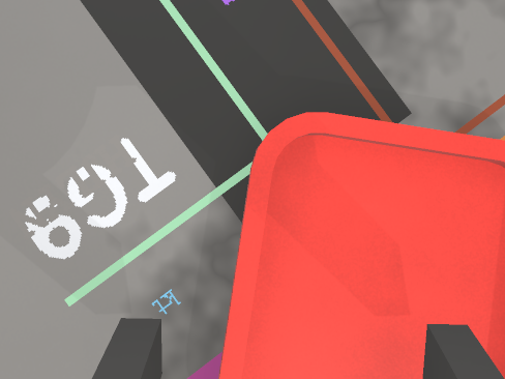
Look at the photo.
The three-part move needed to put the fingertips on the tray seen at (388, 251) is one inch right, one inch up and one inch forward.
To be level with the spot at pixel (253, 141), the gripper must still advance one inch.
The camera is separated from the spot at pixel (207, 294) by six inches.
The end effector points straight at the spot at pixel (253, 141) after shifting zero inches left and two inches up.
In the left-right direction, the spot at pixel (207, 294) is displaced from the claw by one inch left.
